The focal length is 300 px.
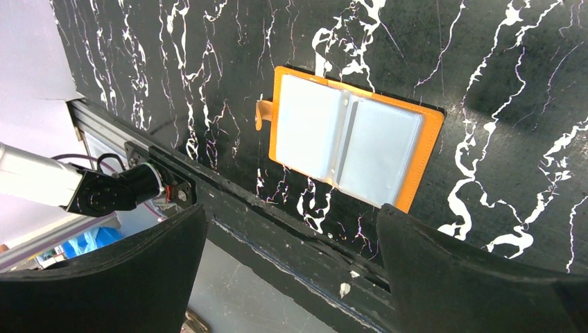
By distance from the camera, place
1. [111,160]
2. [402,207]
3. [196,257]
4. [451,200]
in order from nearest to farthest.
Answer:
[196,257] < [451,200] < [402,207] < [111,160]

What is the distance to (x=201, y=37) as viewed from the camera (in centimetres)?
34.3

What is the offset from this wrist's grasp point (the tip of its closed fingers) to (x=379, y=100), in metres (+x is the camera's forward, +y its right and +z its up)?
(0.094, 0.071, 0.075)

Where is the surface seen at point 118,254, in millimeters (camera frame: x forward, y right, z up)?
(82, -48, -23)

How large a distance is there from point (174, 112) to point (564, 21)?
1.386 feet

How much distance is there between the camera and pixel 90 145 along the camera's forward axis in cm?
69.5

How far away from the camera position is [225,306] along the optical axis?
1.961ft

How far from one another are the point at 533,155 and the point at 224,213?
1.276 ft

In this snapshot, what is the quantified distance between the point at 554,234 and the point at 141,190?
0.522m

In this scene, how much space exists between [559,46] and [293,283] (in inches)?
14.72

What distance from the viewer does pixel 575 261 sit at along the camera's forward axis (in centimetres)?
21.0

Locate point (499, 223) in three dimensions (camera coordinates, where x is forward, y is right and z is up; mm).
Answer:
(230, 158, -42)

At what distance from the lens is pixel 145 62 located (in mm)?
431

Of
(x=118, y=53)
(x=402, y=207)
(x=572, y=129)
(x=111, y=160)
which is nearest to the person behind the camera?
(x=572, y=129)

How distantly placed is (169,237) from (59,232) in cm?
80.5

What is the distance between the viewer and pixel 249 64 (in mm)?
317

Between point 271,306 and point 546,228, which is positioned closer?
point 546,228

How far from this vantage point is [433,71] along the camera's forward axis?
0.710 ft

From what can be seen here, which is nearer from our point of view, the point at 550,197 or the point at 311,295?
the point at 550,197

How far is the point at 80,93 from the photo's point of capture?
61.4 cm

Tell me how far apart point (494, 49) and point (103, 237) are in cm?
91.4

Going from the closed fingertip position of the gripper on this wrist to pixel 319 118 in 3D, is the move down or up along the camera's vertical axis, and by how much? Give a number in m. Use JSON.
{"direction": "up", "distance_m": 0.066}

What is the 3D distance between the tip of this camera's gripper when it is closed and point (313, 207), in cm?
19.7

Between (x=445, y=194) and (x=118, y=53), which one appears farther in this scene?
(x=118, y=53)

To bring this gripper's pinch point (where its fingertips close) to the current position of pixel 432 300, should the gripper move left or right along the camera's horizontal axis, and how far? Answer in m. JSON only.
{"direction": "right", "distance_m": 0.043}

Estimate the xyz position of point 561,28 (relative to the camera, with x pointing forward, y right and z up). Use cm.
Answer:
(16.9, 15.2, 8.0)

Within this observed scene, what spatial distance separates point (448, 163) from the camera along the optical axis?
23.6 centimetres
